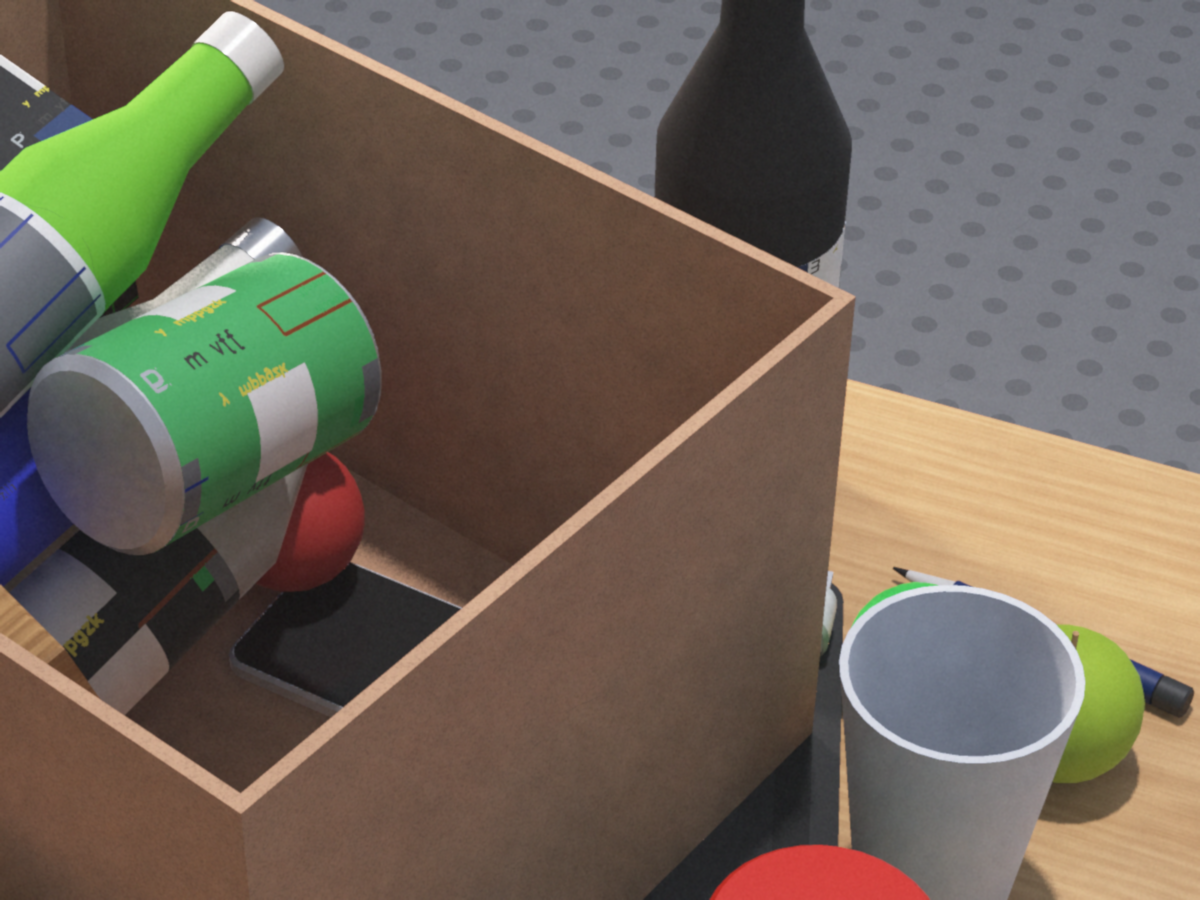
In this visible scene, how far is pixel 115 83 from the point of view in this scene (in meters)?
1.174

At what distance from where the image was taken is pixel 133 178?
3.239 ft

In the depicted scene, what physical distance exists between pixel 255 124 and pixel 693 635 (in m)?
0.297

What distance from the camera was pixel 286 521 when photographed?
3.535 ft

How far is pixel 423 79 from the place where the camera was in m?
2.634

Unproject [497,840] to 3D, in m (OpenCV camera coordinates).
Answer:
(-0.034, 0.128, 0.926)

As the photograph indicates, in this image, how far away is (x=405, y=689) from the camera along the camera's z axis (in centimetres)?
83.1

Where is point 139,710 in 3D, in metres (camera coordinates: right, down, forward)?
(-0.181, 0.102, 1.109)

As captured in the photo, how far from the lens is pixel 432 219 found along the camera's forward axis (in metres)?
1.084

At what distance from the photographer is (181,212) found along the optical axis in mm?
1194

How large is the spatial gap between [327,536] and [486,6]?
1680 millimetres

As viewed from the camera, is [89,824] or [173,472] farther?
[173,472]

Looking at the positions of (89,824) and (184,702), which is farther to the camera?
(184,702)

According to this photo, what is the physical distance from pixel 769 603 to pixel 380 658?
0.182m

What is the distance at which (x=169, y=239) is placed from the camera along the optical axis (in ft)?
3.972

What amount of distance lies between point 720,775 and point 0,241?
0.329 meters

